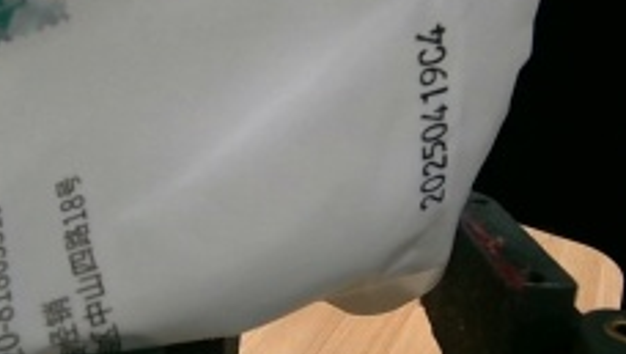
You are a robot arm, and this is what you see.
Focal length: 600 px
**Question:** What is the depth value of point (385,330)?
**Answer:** 27.8 centimeters

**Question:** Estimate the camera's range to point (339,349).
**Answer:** 26.4 centimeters

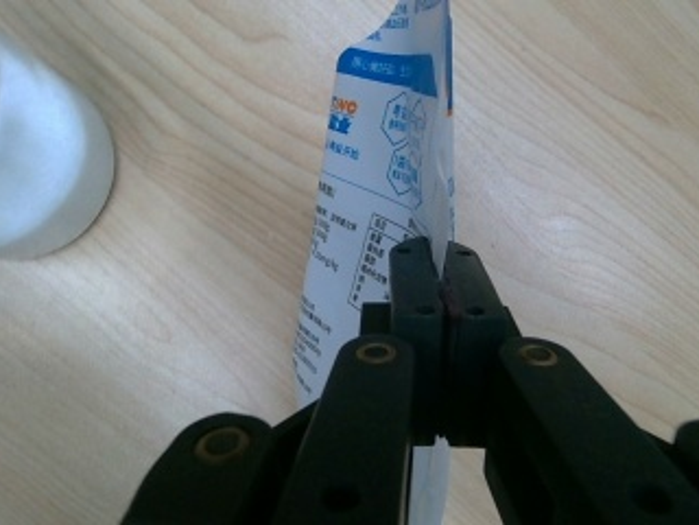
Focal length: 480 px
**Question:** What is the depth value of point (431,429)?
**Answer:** 8.4 centimeters

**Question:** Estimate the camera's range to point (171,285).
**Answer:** 20.7 centimeters

